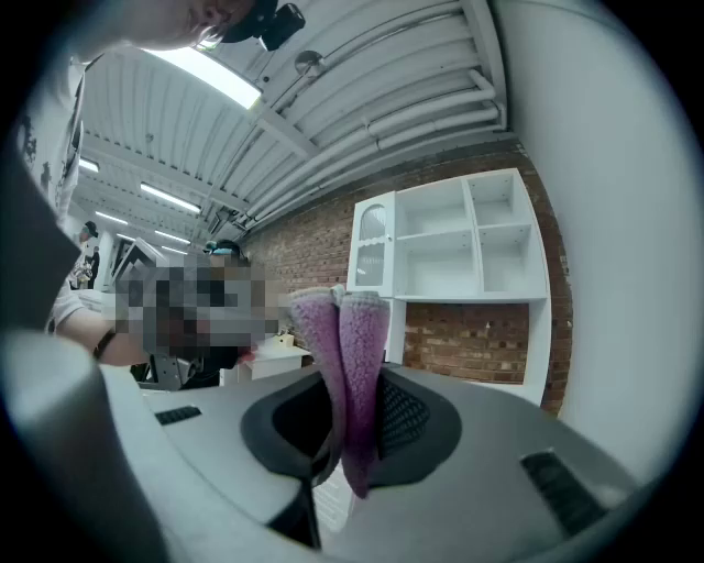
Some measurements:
Distance of the point seen at x=349, y=368 relative to point x=323, y=385, in millimeters? Just the number.
16

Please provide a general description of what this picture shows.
A fisheye view shows a gripper with purple, textured fingers in an indoor space, with a white shelving unit against a brick wall, people to the left, and a pixelated area covering part of the scene.

Camera-to-point x=461, y=178 range, in millimeters? Just the number.
732

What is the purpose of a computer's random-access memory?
Random-access memory temporarily holds the data and programs that the computer is currently using.

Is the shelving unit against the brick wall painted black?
No, the shelving unit is white.

Between the point seen at x=349, y=368 and point x=289, y=152, how much farther out is the latter, in millimeters? Just the number.
1630

How far away from the viewer does point x=476, y=375 sit, in millimeters? Just the number.
753

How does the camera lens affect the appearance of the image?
The wide fisheye lens bends straight lines and leaves the corners of the image dark.

